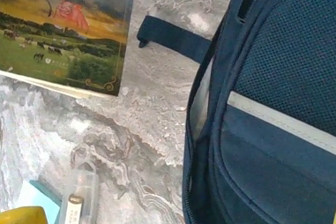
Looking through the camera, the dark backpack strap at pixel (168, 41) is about 13.8 inches away.
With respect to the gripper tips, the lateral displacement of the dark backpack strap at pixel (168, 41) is 0.8 inches to the left.
